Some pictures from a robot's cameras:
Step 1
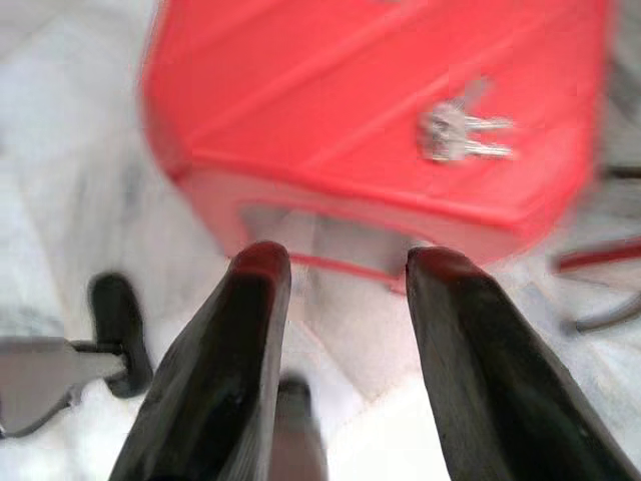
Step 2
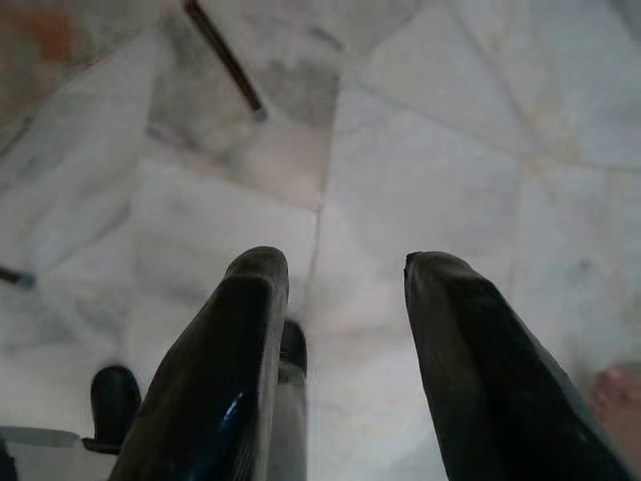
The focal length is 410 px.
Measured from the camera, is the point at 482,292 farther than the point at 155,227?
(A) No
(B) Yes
(A)
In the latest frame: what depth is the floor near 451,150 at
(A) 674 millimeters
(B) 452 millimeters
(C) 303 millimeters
(A)
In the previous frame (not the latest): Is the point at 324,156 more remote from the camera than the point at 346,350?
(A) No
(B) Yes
(A)
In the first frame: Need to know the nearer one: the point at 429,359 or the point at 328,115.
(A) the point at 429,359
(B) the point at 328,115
(A)
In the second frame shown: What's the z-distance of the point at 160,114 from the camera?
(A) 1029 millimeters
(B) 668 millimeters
(B)
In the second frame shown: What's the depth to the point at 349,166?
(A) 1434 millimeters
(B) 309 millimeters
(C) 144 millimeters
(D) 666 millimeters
(D)
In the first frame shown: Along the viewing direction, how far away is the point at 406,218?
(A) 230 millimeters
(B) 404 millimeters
(A)
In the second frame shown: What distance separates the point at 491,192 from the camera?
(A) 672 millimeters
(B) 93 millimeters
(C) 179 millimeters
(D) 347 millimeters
(A)
